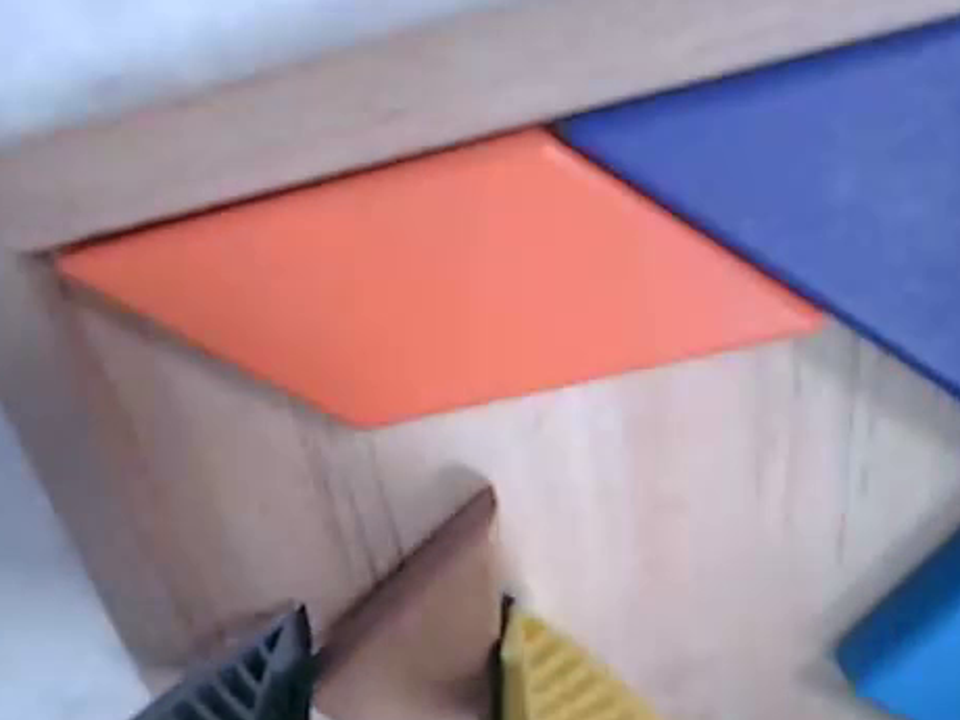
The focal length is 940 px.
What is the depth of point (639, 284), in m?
0.10
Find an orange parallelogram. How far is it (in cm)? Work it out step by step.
Position in the image: (493, 270)
Edge pixels: (411, 162), (465, 406)
Size in pixels = √((465 − 411)² + (406 − 162)²) = 250 px
Physical size ≈ 2.7 cm
Depth = focal length × physical size ÷ size in pixels = 940 × 2.7 ÷ 250 = 10.2 cm
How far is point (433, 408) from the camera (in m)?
0.10
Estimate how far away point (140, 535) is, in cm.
11.7
